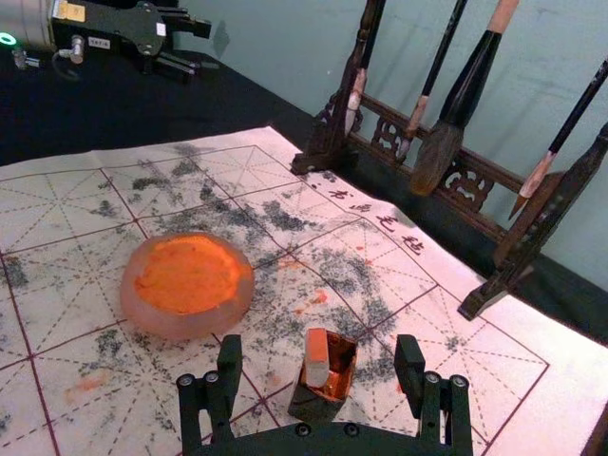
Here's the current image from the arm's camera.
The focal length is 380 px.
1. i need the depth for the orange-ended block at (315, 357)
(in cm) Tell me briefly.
The orange-ended block at (315, 357) has a depth from the camera of 17.2 cm.
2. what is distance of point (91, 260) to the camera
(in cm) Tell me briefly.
The camera sees point (91, 260) at a depth of 28.7 cm.
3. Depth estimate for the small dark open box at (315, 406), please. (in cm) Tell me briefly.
The distance from the camera to the small dark open box at (315, 406) is 20.0 cm.
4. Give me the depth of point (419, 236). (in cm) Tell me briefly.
Relative to the camera, point (419, 236) sits at a depth of 38.9 cm.
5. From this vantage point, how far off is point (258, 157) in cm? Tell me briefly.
Point (258, 157) sits 47.9 cm from the camera.
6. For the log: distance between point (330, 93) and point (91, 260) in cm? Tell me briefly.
The segment joining point (330, 93) and point (91, 260) has a length of 44.2 cm.
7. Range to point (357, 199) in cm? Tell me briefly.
Measured from the camera, point (357, 199) is 43.6 cm away.
